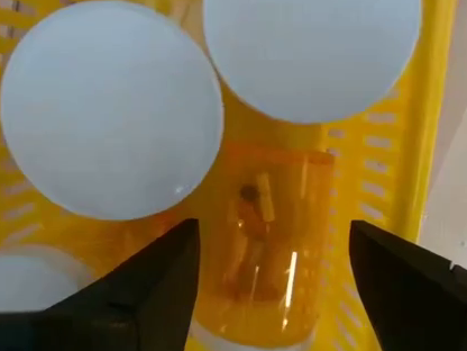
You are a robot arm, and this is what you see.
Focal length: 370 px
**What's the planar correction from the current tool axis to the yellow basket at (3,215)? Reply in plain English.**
It needs 8.2 cm to the left and 0.6 cm up.

